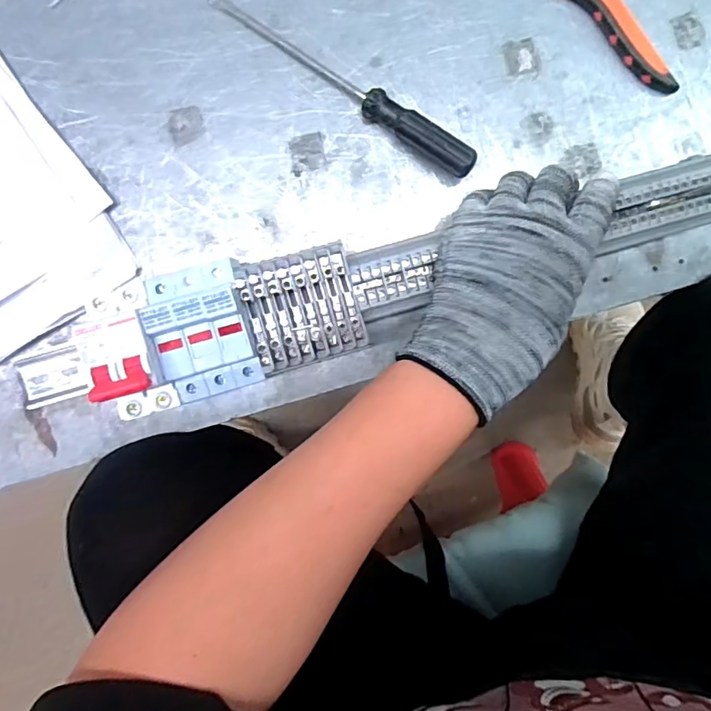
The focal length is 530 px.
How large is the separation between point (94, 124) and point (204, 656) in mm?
319

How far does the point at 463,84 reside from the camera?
349mm

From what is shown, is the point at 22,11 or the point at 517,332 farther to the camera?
the point at 22,11

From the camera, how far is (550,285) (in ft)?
0.874

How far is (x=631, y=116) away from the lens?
1.161ft

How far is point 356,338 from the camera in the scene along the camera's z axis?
1.053 feet

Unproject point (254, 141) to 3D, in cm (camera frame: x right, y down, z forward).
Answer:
(-6.7, -14.4, 35.0)

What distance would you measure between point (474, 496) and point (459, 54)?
0.667m

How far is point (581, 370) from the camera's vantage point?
2.508ft

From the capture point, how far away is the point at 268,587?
25.2 centimetres

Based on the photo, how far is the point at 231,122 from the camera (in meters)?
0.347

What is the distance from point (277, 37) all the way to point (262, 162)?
83 millimetres

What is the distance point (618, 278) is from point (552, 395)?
1.481ft

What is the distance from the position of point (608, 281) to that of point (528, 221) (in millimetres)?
128

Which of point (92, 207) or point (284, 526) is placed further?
point (92, 207)

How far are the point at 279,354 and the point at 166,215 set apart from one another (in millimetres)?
128

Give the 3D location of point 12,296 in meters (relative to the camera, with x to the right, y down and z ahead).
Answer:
(-0.221, -0.039, 0.354)

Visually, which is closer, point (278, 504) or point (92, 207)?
point (278, 504)

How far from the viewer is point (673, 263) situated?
36.5 cm

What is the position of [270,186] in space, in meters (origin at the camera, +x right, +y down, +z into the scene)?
(-0.056, -0.114, 0.354)

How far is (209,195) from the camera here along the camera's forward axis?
35.5cm
